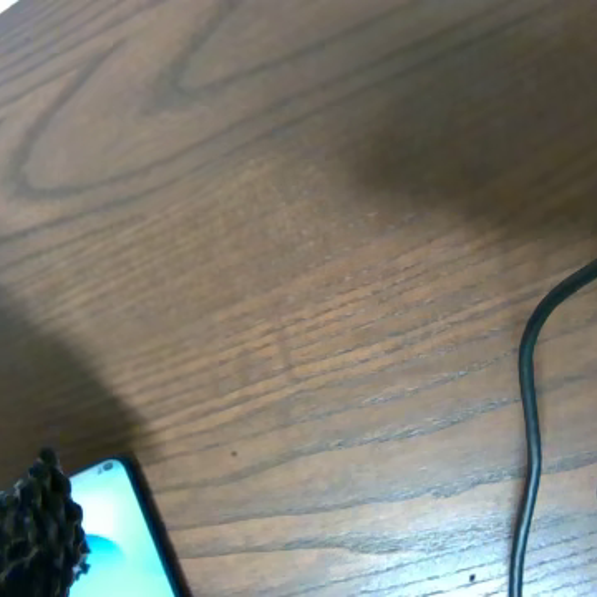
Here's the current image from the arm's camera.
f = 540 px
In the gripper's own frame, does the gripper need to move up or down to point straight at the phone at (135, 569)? down
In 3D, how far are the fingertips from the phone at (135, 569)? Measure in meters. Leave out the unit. 0.202
